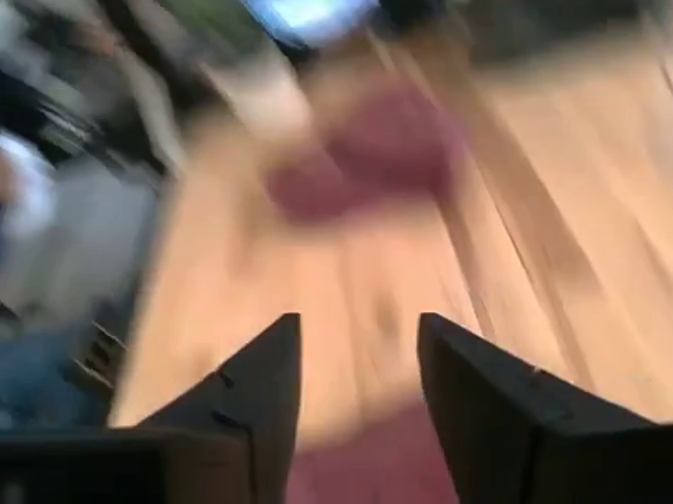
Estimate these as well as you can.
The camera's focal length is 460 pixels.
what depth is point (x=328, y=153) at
43.2 cm
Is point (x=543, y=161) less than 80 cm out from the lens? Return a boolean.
True
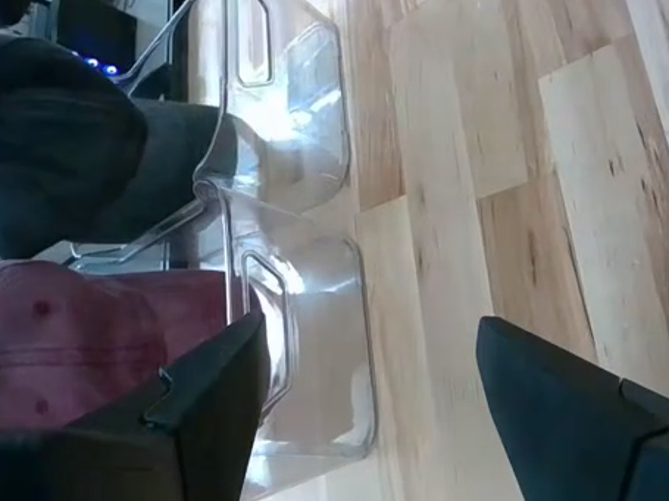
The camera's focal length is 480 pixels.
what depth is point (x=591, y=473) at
6.6 cm
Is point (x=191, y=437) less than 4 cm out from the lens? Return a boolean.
False
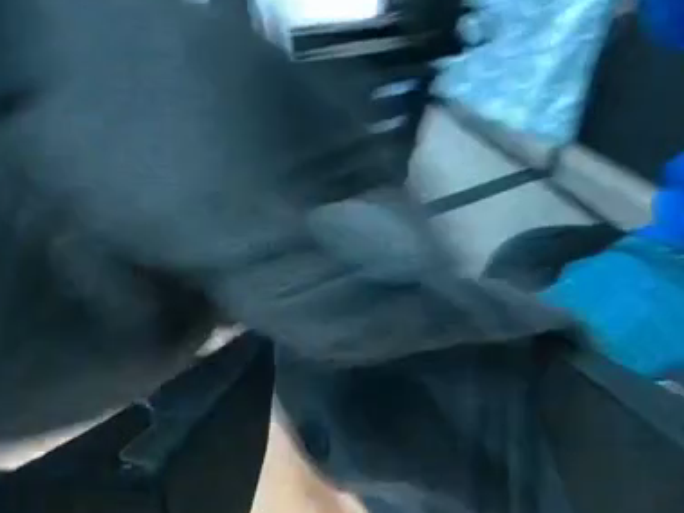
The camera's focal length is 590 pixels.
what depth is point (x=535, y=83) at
258.4 cm
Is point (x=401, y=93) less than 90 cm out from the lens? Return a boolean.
True
